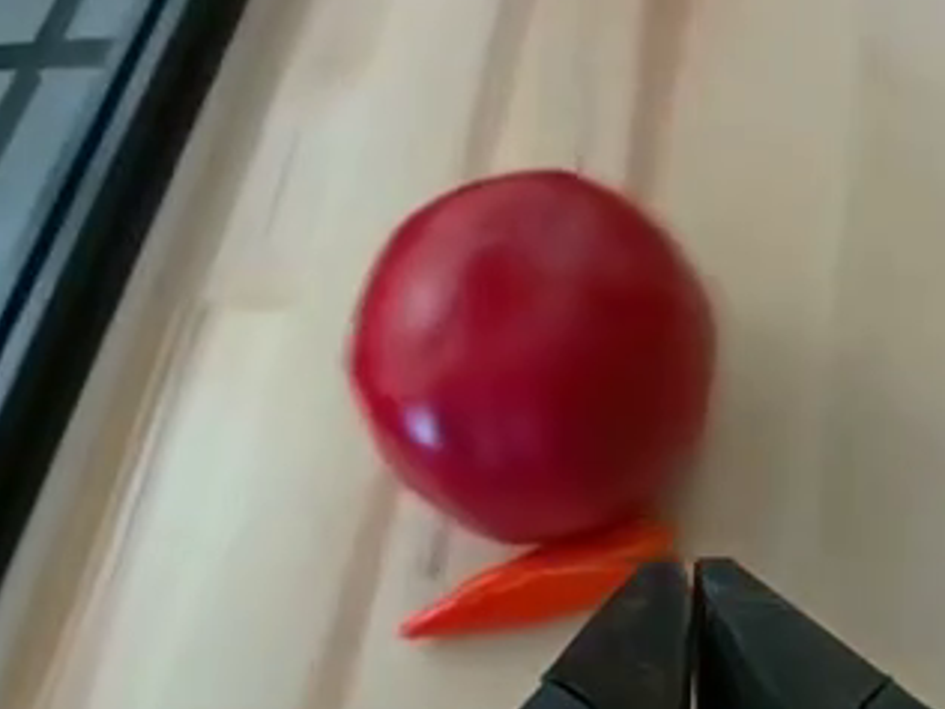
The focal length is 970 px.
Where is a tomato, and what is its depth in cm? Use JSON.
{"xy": [533, 351], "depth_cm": 15.7}
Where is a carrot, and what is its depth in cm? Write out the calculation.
Position in the image: (533, 578)
Edge pixels: (402, 625), (675, 547)
Size in the image = √((675 - 402)² + (625 - 547)²) = 284 px
Real size ≈ 5.7 cm
Distance from the camera = focal length · real size / size in the image = 970 · 5.7 / 284 = 19.5 cm
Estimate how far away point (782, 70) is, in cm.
23.8
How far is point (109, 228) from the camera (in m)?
0.257
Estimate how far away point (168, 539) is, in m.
0.220
